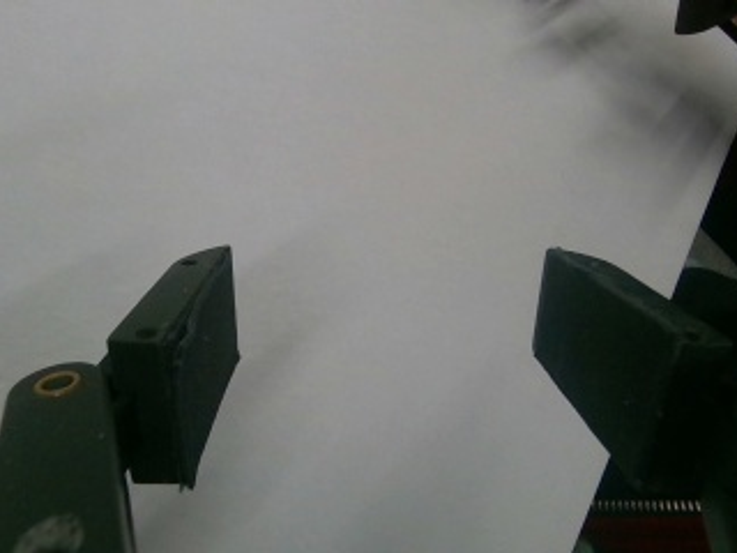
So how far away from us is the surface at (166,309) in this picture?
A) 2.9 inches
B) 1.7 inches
A)
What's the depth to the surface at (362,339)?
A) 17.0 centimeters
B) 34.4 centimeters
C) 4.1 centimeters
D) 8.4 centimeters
A)
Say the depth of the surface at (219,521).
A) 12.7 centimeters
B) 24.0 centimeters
A)
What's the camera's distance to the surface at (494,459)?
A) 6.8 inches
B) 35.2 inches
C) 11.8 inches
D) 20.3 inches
A)
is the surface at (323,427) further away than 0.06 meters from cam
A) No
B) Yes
B)
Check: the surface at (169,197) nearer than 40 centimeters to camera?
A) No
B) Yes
B)
